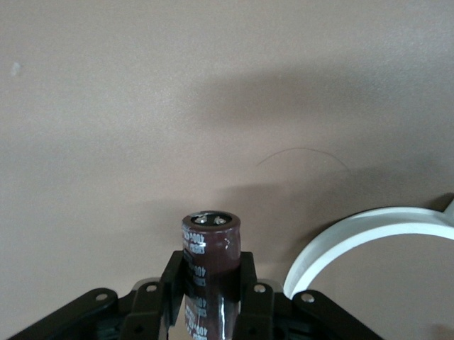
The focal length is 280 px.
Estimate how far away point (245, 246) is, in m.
0.208
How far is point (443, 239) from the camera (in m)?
0.198
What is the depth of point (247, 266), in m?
0.142
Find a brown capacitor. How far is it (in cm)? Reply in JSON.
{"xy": [211, 246], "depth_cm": 12.7}
